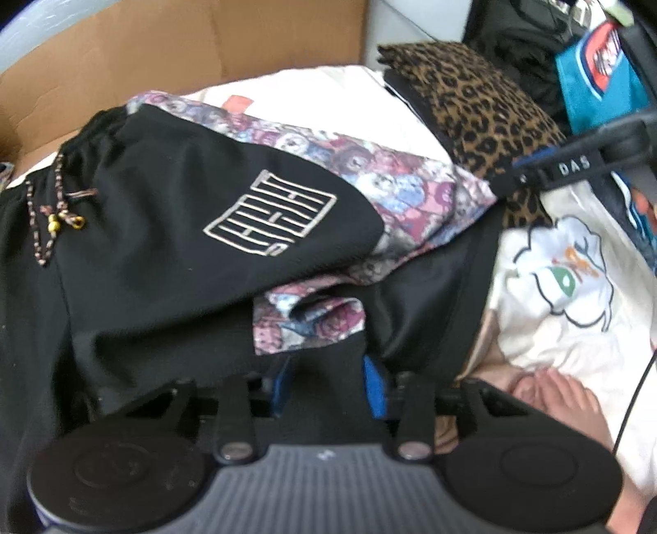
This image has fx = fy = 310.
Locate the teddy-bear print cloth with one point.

x=393, y=193

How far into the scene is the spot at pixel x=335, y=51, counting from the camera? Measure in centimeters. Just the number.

35.1

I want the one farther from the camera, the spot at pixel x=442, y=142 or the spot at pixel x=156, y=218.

spot at pixel x=442, y=142

